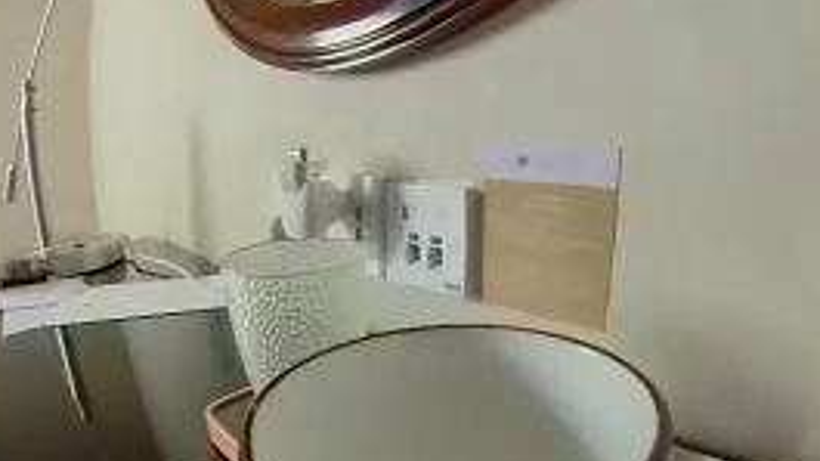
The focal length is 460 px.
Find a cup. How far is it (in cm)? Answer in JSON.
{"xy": [301, 301], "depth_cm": 21.0}
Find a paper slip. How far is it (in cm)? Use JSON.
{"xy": [128, 301], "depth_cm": 45.9}
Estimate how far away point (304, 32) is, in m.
0.40
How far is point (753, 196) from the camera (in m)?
0.23
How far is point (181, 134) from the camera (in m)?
0.67
